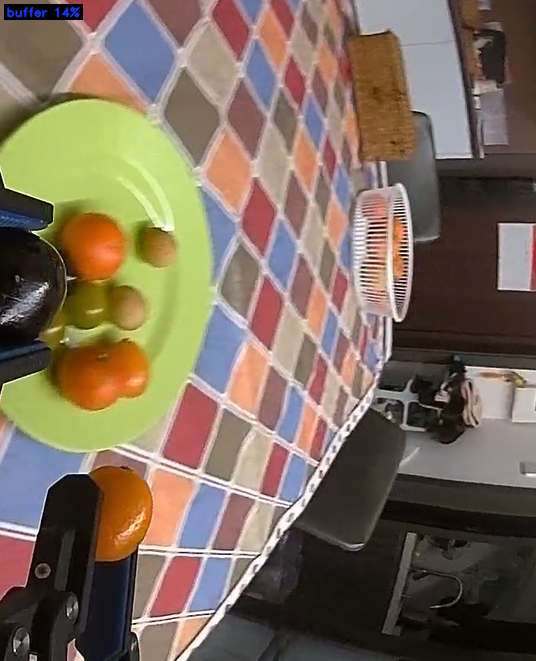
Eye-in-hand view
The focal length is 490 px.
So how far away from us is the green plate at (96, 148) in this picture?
26.7 cm.
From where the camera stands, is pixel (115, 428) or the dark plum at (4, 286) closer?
The dark plum at (4, 286).
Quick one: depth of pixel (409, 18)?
157.6 cm.
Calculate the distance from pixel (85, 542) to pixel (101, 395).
13.8 cm.
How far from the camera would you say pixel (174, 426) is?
39.4 cm.
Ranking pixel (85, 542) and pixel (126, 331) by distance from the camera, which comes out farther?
Pixel (126, 331).
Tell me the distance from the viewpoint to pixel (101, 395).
25.7 cm.
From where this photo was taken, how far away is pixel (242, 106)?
45.9 cm.
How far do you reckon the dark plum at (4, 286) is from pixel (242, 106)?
42.5 cm.
